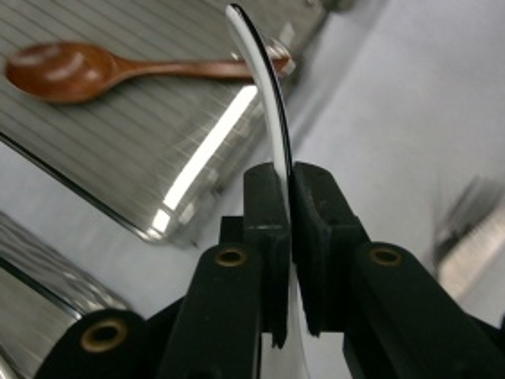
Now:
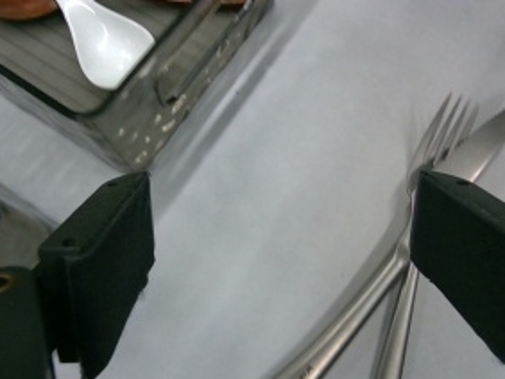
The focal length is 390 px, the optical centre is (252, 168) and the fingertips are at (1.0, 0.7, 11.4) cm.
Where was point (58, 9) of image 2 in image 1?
[105, 88]
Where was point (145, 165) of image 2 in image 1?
[195, 236]
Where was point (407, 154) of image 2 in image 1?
[433, 224]
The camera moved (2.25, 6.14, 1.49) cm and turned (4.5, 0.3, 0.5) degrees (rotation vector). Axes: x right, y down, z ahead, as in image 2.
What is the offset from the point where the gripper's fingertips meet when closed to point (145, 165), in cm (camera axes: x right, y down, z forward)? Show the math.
Same point in image 1: (195, 236)
Lens distortion: small
Without the rotation = (195, 236) rotated by (-4.5, -0.3, -0.5) degrees = (193, 269)
Disparity in y = 269 - 165 = 104 px
Pixels from centre = 269 - 168 = 101 px
Depth = (focal length · move down - pixels from centre · move ahead) / disparity = (390 · 6.14 - 101 · 1.49) / 104 = (2394.6 - 150.49) / 104 = 2244.11 / 104 = 21.6 cm
Right of the camera = (x - centre x) · depth / focal length = (145 - 252) · 21.6 / 390 = -5.9 cm
Down from the camera = (y - centre y) · depth / focal length = (165 - 168) · 21.6 / 390 = -0.2 cm
From the fingertips = (right, down, depth) - fingertips = (-5.9, -0.2, 21.6) - (1.0, 0.7, 11.4) = (-6.9, -0.9, 10.2) cm
Would closing now pinch that exact spot? no
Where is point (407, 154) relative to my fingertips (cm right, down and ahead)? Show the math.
Same point in image 1: (433, 224)
Lens distortion: small
Without the rotation = (433, 224) rotated by (-4.5, -0.3, -0.5) degrees = (434, 254)
Disparity in y = 254 - 154 = 100 px
Pixels from centre = 254 - 168 = 86 px
Depth = (focal length · move down - pixels from centre · move ahead) / disparity = (390 · 6.14 - 86 · 1.49) / 100 = (2394.6 - 128.14) / 100 = 2266.46 / 100 = 22.7 cm
Right of the camera = (x - centre x) · depth / focal length = (407 - 252) · 22.7 / 390 = 9.0 cm
Down from the camera = (y - centre y) · depth / focal length = (154 - 168) · 22.7 / 390 = -0.8 cm
From the fingertips = (right, down, depth) - fingertips = (9.0, -0.8, 22.7) - (1.0, 0.7, 11.4) = (8.0, -1.5, 11.3) cm
Would closing now pinch that exact spot? no
